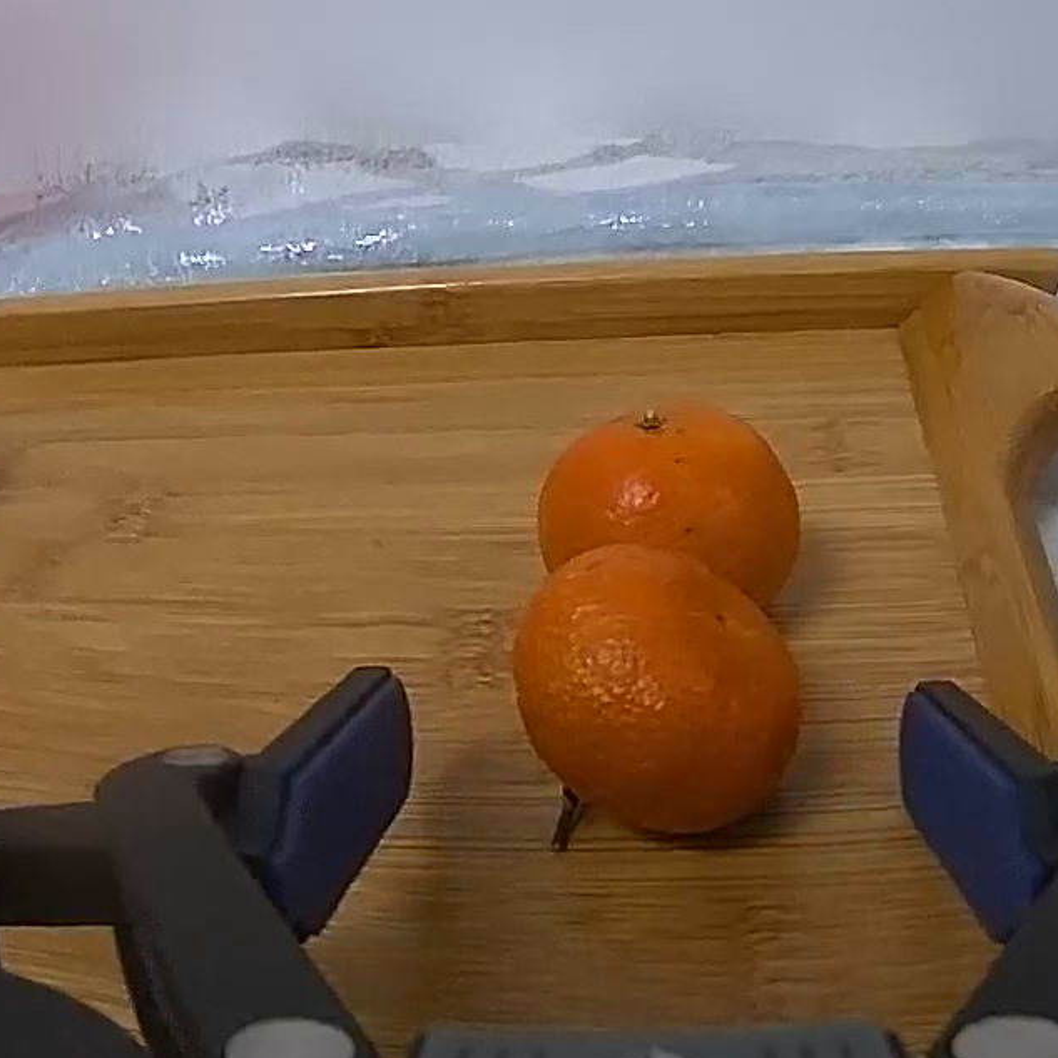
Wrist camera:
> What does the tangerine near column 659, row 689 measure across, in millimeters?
approximately 40 millimeters
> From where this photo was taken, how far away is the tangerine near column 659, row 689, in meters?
approximately 0.154 meters
